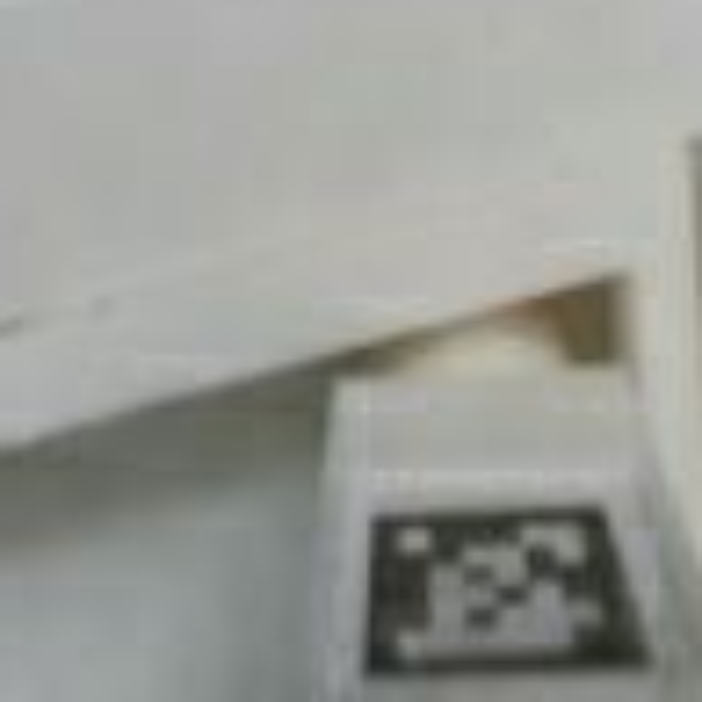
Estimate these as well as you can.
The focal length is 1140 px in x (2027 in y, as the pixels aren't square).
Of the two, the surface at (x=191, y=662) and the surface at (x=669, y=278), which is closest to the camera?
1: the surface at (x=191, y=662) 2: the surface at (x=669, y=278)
2
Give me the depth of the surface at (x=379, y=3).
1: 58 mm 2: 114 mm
2
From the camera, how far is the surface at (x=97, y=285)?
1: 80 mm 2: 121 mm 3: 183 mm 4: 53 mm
2
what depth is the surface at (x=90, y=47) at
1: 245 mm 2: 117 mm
2
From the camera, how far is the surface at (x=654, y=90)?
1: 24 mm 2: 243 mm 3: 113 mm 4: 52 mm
3
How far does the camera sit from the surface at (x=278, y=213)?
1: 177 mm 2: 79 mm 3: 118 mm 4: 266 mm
3
